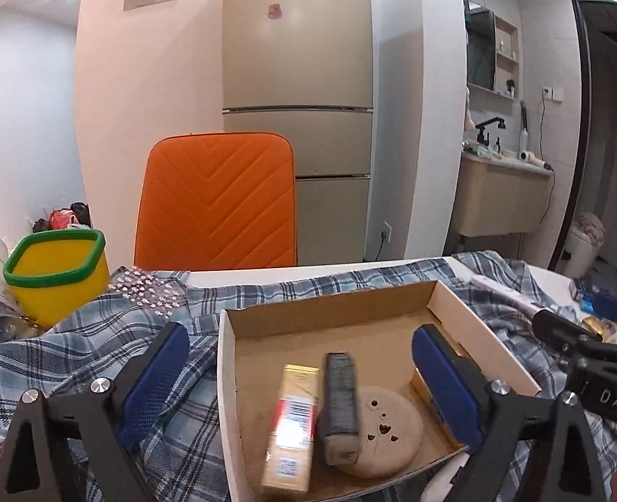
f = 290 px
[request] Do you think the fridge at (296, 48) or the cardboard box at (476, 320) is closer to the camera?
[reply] the cardboard box
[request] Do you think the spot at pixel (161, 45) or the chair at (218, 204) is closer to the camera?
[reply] the chair at (218, 204)
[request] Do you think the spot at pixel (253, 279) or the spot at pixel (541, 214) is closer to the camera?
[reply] the spot at pixel (253, 279)
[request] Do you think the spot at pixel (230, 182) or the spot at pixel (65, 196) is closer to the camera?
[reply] the spot at pixel (230, 182)
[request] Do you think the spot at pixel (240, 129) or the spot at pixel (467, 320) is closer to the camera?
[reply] the spot at pixel (467, 320)
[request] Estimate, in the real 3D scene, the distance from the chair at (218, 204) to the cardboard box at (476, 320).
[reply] roughly 48 cm
